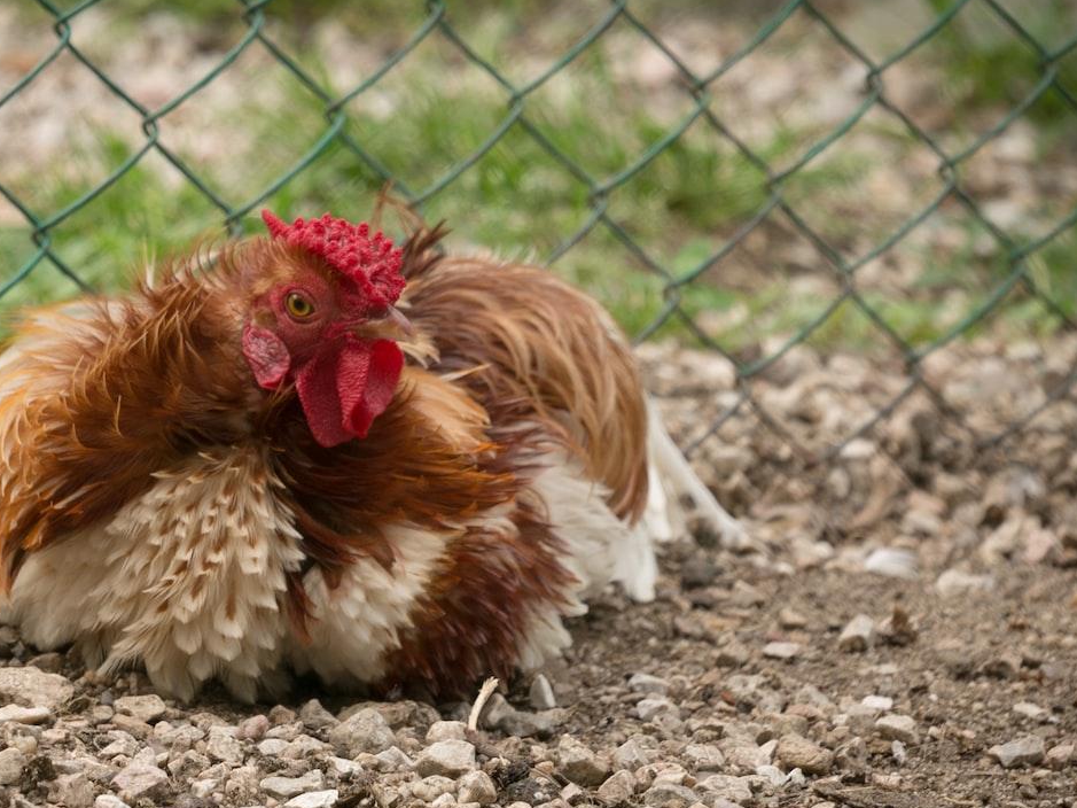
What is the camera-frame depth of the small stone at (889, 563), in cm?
347.7
